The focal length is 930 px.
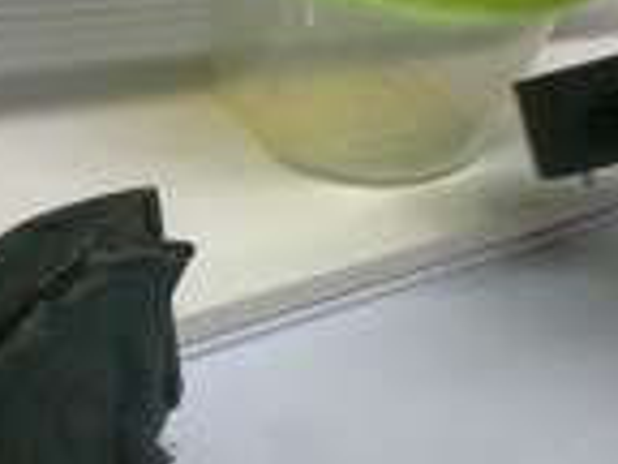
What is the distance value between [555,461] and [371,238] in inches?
2.75

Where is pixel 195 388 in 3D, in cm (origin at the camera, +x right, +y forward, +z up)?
(-2.2, 20.7, -3.3)

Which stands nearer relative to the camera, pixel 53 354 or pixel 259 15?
pixel 53 354

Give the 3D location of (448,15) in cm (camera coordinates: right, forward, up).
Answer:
(3.0, 19.8, 4.7)

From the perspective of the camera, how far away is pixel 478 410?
0.696 ft

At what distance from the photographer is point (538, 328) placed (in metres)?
0.235

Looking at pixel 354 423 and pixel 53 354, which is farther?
pixel 354 423

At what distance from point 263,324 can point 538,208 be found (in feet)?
0.280

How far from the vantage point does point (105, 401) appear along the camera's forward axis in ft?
0.266

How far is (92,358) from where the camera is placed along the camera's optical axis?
0.259 ft

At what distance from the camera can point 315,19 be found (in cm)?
21.2

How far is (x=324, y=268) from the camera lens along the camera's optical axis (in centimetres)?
22.2

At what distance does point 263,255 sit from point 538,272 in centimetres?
7.9

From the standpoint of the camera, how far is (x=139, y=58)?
0.277 meters

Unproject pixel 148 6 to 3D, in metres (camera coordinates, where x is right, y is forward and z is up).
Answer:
(-0.047, 0.300, 0.069)

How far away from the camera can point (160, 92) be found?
26.5 centimetres

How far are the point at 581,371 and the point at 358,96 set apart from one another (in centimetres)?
8.7

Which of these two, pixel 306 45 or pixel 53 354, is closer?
pixel 53 354

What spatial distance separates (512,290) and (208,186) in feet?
0.270

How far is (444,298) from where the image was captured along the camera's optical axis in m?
0.239

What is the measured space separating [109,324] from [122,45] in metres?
0.211
